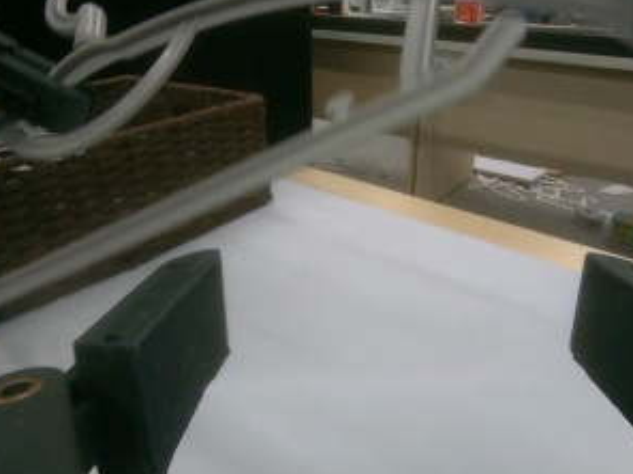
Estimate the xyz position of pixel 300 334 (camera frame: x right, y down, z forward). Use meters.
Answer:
(-0.011, 0.073, 0.351)

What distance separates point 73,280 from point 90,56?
8.68 inches

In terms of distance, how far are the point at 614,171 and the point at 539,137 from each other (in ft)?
0.88

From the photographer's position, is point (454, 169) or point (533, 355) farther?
point (454, 169)

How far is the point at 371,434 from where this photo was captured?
27.0 cm

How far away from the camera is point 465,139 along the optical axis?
1765 mm

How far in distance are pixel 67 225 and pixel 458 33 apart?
1084 millimetres

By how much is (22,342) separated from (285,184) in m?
0.34

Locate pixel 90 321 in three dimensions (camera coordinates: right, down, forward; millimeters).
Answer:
(-175, 66, 376)

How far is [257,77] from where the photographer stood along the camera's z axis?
118.8 centimetres

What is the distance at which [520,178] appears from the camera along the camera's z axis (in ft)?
7.52

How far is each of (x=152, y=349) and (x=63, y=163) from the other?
35.9 cm

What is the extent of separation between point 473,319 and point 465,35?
3.315 feet

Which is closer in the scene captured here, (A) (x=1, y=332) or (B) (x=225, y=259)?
(A) (x=1, y=332)

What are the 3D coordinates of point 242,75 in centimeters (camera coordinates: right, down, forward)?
(-17.7, -39.3, 115.3)

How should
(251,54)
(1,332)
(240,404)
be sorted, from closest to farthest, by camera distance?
1. (240,404)
2. (1,332)
3. (251,54)

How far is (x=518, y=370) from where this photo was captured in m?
0.31

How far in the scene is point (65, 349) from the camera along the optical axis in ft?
1.14

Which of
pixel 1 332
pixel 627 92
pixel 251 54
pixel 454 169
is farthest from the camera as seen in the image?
pixel 454 169

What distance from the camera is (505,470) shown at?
243mm

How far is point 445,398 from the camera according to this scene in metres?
0.29

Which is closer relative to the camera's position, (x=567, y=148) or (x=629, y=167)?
(x=629, y=167)

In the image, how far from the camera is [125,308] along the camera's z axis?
0.08 m
